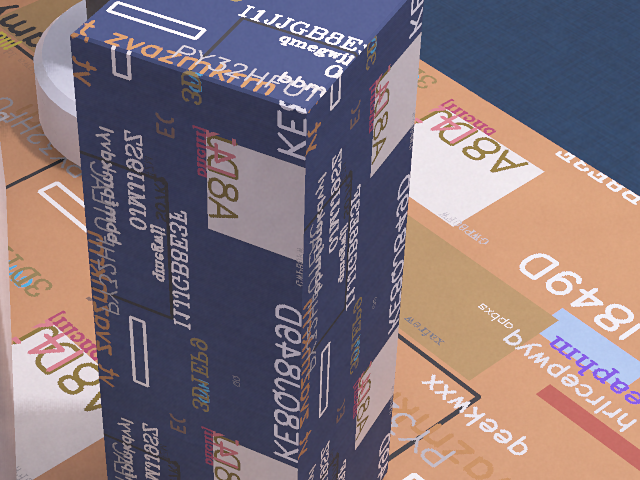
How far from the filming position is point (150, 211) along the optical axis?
48.5 centimetres

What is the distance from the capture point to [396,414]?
64.5cm

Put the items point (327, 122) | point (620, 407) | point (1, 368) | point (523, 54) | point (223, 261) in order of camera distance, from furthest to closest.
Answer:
point (523, 54)
point (620, 407)
point (1, 368)
point (223, 261)
point (327, 122)

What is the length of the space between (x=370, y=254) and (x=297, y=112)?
0.310ft

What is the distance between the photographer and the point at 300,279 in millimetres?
472

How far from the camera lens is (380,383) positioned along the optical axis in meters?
0.576

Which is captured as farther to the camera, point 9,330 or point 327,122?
point 9,330

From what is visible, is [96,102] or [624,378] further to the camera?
[624,378]

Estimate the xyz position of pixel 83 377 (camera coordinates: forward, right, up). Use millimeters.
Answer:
(655, -91, -53)

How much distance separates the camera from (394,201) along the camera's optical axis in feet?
1.721

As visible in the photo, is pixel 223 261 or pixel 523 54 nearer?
pixel 223 261

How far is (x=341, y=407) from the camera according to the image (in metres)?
0.544

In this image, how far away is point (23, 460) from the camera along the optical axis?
0.622m

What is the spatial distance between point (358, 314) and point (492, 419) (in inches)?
5.31

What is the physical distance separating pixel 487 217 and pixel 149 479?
9.10 inches

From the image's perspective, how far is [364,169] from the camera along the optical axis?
48.9 cm

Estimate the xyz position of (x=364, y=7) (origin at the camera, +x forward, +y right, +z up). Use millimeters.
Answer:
(471, 12, 64)

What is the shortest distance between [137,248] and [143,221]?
1.2 cm

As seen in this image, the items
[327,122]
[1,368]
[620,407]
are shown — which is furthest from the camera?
[620,407]

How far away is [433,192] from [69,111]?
0.162 meters

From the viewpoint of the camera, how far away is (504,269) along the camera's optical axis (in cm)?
70.9

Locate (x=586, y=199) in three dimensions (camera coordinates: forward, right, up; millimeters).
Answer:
(745, 117, 18)

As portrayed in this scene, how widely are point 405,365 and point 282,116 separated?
0.244 metres
